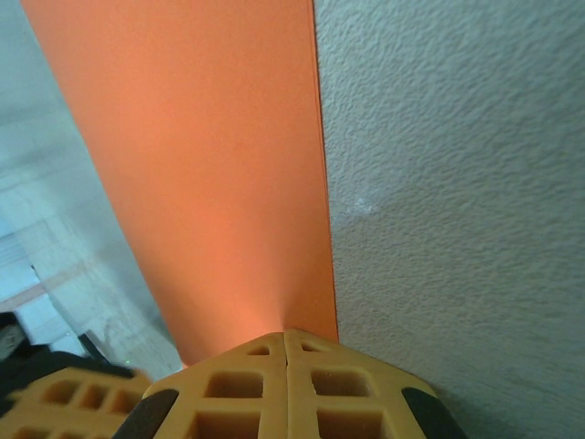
Along the approach vector, what's the offset from the TCP to the orange sheet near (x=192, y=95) in metres?
0.006 meters
Give the lateral move that would center the gripper on the orange sheet. (in metres)
left 0.020 meters
In the wrist cam, what up/down offset separates the end effector's pointing axis from the orange sheet in metres?
up 0.062 meters
